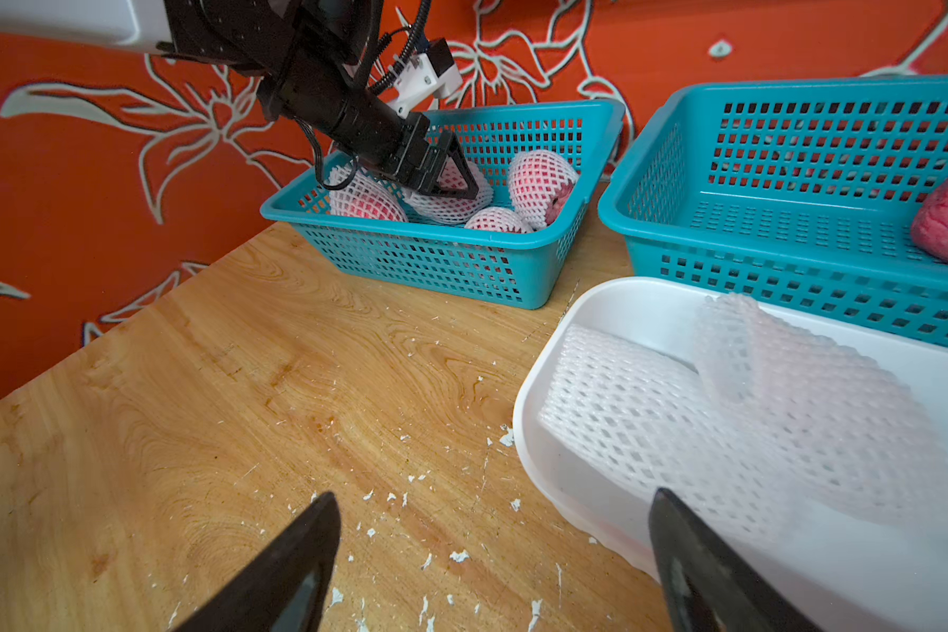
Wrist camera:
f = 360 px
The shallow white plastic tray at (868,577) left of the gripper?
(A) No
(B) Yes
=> (A) No
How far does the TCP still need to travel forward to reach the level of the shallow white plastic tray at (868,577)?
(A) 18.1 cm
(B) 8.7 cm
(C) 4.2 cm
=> (C) 4.2 cm
